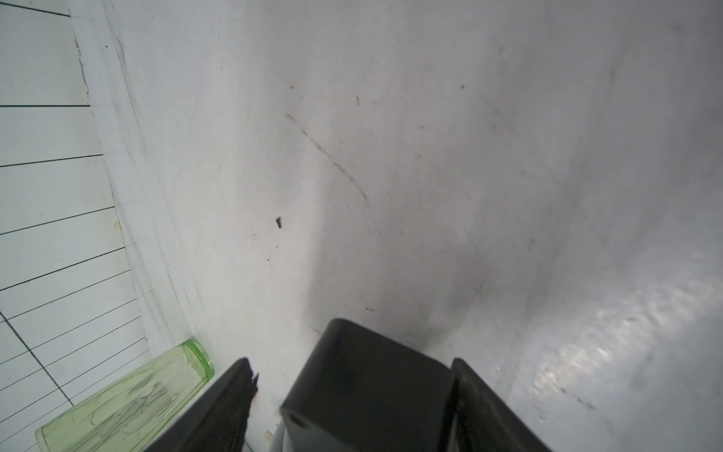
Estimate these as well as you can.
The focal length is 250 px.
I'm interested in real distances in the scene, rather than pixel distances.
* **measured distance the spot at pixel (482, 56) to the spot at pixel (359, 71):** 4.3 centimetres
* **distance from the spot at pixel (389, 259) to the spot at pixel (271, 361):** 17.5 centimetres
* **farther object (the spot at pixel (359, 71) | the spot at pixel (232, 161)):** the spot at pixel (232, 161)
* **d(the spot at pixel (616, 377), the spot at pixel (75, 22)):** 43.6 centimetres
* **far object the spot at pixel (271, 361) vs the spot at pixel (616, 377):** the spot at pixel (271, 361)
* **the spot at pixel (75, 22) distance from lens:** 23.3 centimetres
